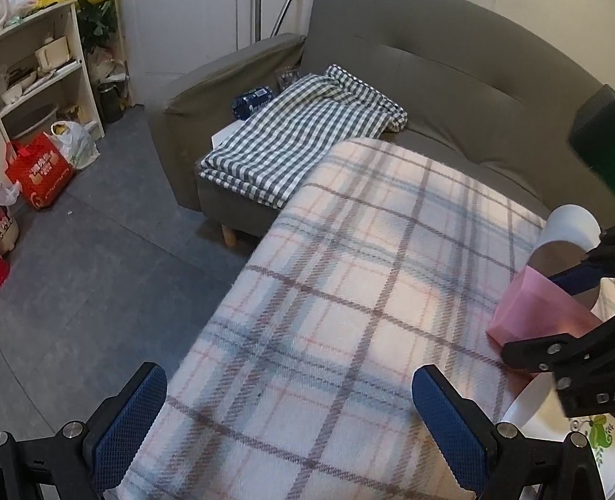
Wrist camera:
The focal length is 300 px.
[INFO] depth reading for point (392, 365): 15.4 centimeters
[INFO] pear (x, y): can't see any pear
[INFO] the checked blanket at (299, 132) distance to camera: 61.5 centimeters
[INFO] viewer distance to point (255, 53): 68.5 centimeters
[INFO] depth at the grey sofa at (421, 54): 65.6 centimeters
